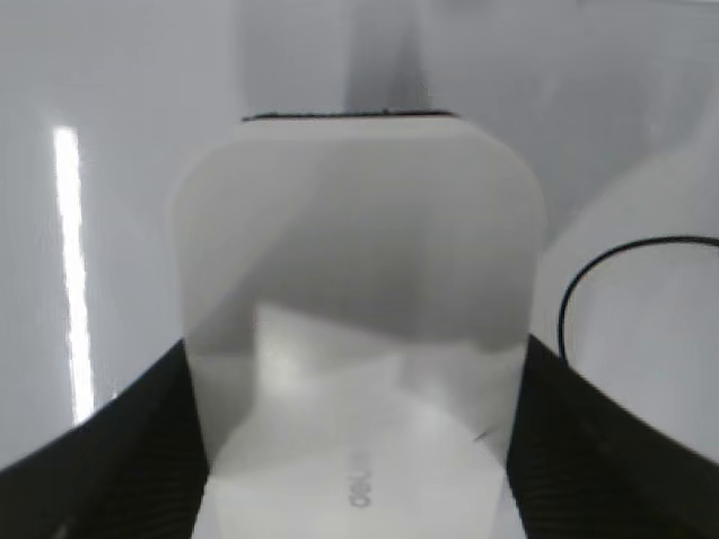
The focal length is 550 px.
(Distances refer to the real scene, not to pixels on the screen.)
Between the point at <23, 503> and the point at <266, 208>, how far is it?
roughly 5.0 cm
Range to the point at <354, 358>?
roughly 10.2 cm
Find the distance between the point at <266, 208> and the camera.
roughly 8.9 cm
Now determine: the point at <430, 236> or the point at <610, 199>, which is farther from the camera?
the point at <610, 199>
